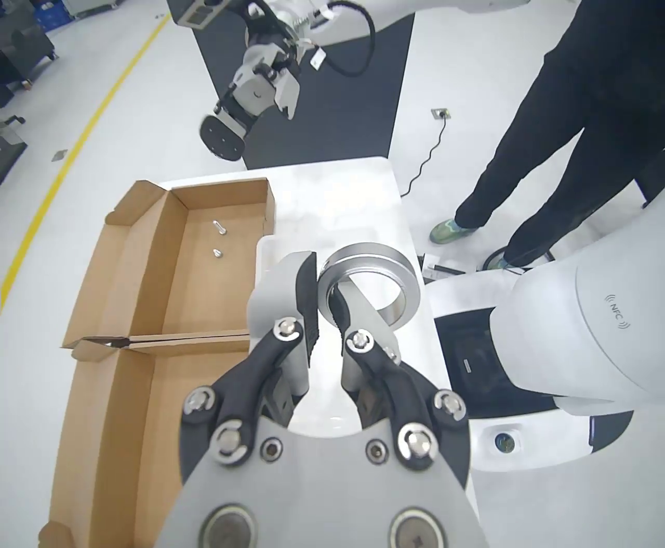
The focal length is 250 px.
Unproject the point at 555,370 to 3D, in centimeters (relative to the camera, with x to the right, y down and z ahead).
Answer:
(31.1, 12.5, 31.4)

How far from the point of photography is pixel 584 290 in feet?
0.945

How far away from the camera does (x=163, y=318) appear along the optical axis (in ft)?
1.511

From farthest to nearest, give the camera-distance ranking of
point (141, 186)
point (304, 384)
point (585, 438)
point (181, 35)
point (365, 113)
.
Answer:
1. point (181, 35)
2. point (365, 113)
3. point (585, 438)
4. point (141, 186)
5. point (304, 384)

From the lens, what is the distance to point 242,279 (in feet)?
1.585

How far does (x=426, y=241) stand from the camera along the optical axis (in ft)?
4.356

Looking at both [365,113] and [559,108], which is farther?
[365,113]

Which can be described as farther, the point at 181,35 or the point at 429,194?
the point at 181,35

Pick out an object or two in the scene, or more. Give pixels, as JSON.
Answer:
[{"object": "metal ring", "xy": [402, 303]}]

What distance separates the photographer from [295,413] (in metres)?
0.379

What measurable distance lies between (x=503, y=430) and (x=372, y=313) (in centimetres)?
78.1

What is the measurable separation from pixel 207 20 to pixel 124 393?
0.502m

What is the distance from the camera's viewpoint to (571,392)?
307mm

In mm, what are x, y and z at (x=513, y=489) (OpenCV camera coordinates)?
(699, 781, 836)

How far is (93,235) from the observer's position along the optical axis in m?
1.461

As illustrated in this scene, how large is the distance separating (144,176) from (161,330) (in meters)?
1.740

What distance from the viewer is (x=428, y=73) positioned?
201.3 centimetres

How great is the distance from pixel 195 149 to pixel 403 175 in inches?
58.47
